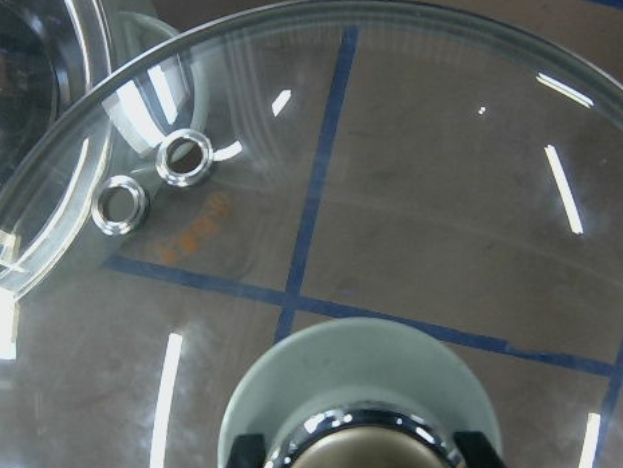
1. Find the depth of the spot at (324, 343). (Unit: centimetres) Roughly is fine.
15 cm
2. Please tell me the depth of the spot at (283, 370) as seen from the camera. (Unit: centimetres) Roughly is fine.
15 cm
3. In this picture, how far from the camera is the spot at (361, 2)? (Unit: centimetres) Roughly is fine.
19 cm
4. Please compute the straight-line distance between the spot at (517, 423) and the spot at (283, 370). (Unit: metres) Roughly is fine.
0.33 m
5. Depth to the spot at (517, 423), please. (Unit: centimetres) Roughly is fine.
42 cm
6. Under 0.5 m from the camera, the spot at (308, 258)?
yes
